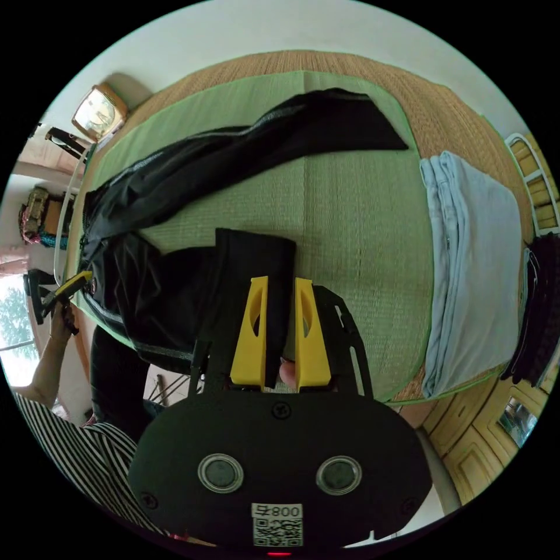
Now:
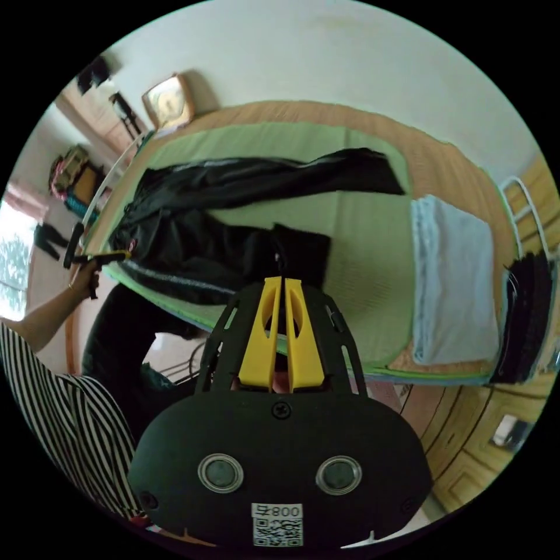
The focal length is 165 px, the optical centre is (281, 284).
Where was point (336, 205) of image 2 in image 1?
[303, 182]
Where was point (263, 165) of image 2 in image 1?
[191, 148]
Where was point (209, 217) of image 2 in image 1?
[145, 241]
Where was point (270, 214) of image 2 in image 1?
[210, 218]
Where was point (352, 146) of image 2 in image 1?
[316, 88]
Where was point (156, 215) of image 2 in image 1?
[100, 248]
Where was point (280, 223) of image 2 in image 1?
[225, 229]
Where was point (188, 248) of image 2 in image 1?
[133, 285]
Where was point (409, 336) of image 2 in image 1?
[419, 361]
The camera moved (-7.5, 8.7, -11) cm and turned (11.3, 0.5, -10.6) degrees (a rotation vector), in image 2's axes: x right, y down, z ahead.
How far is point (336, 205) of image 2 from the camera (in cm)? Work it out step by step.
Match in image 1: (303, 182)
Lens distortion: too large to triangulate
Depth by eye: about 33.9 cm
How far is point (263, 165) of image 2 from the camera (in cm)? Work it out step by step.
Match in image 1: (191, 148)
Lens distortion: too large to triangulate
Depth by eye: about 37.6 cm
